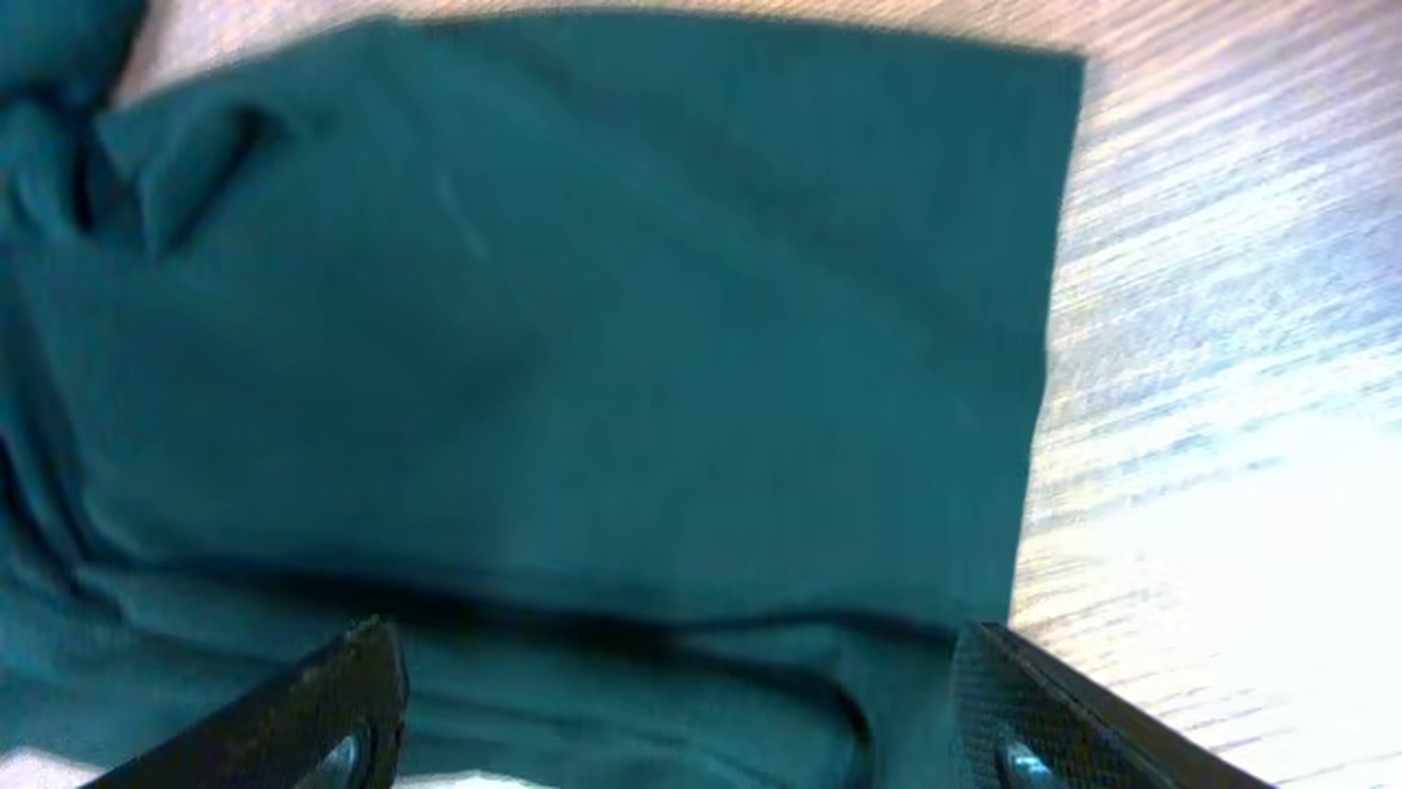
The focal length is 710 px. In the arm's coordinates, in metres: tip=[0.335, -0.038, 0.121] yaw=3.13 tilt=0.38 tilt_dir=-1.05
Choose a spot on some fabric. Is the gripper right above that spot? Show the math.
Fabric: pixel (548, 329)
Where the gripper would land: (778, 460)
Error right in the picture ≈ -0.076 m
Error up in the picture ≈ 0.040 m
Picture right, in the arm's axes = (cos(yaw), sin(yaw)) = (cos(3.13), sin(3.13)) = (-1.000, 0.012)
Picture up, in the arm's axes = (-sin(yaw), cos(yaw)) = (-0.012, -1.000)
Move = error right · picture right + error up · picture up = -0.076 · (-1.000, 0.012) + 0.040 · (-0.012, -1.000) = (0.076, -0.041) m
Goal = tip + move = (0.335, -0.038) + (0.076, -0.041) = (0.411, -0.079) m
Distance to move = √(0.076² + (-0.041)²) = 0.086 m
Lined up (within 0.02 m)? 0.086 ≥ 0.02, so no
